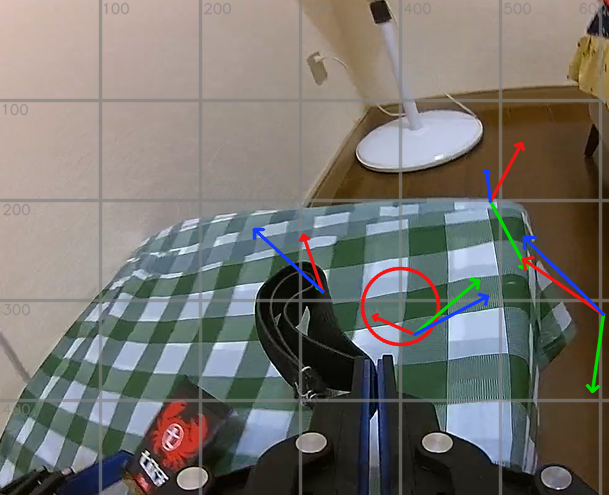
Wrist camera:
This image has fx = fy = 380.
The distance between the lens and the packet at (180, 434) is 19cm.
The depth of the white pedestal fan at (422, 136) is 105cm.
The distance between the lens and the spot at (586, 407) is 41cm.
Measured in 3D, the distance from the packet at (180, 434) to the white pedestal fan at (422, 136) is 105cm.
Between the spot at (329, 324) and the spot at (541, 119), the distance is 123cm.
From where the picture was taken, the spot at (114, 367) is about 32cm away.
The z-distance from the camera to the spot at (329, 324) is 15cm.
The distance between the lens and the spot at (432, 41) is 108cm.
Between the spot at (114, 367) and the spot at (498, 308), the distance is 33cm.
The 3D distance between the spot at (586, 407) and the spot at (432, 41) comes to 114cm.
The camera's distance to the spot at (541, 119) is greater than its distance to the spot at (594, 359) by 57cm.
